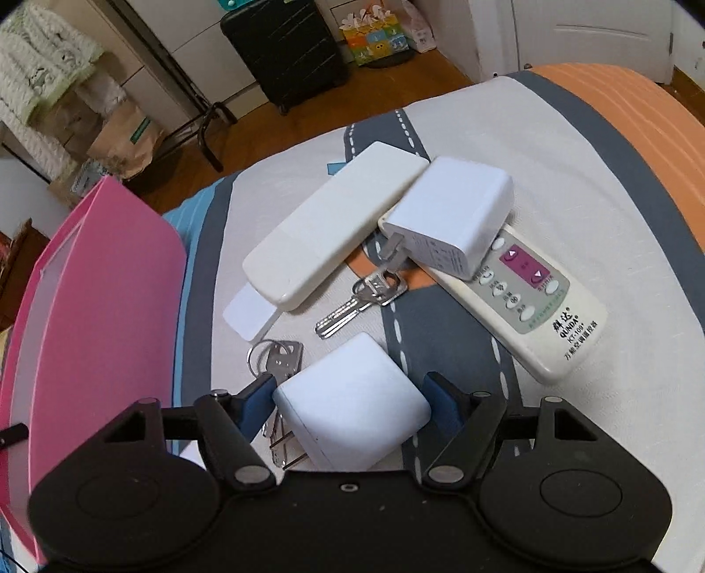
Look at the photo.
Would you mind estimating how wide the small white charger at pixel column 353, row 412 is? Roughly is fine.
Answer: 5 centimeters.
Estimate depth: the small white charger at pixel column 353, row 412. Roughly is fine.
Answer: 13 centimeters.
